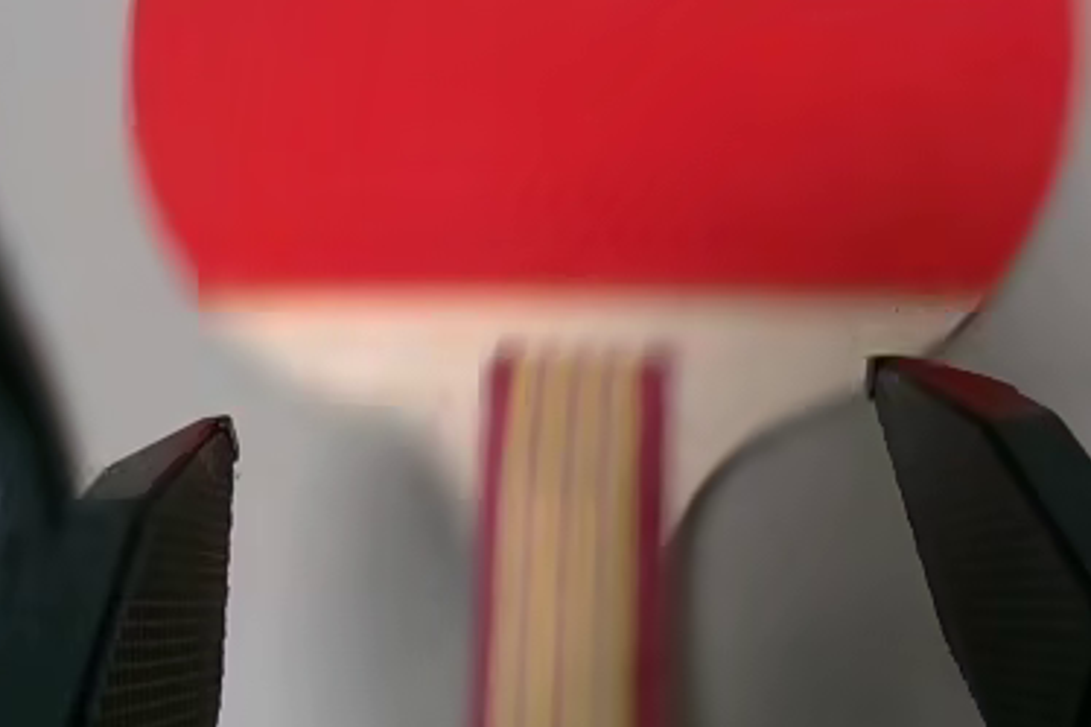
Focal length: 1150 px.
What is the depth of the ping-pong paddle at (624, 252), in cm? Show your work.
True span ≈ 13.2 cm
Edges: (182, 252), (1013, 252)
Apparent span = 1013 − 182 = 831 px
Depth = focal length × true span / apparent span = 1150 × 13.2 / 831 = 18.3 cm
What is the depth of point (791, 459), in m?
0.174
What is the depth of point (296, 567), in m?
0.177
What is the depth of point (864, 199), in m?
0.180
